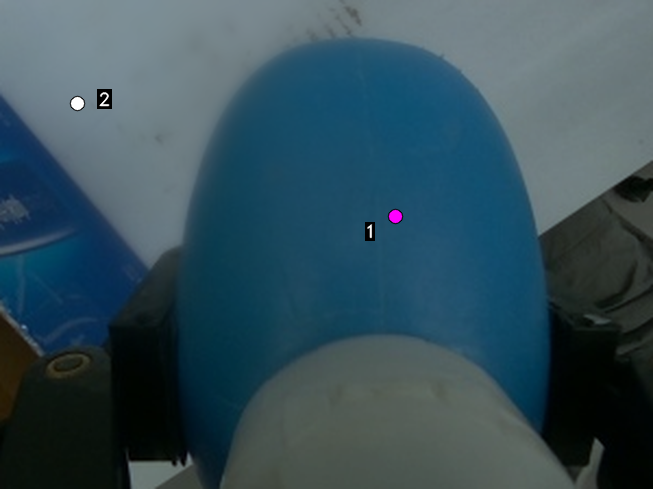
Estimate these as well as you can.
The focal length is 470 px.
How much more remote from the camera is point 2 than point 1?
Approximately 29.0 centimetres
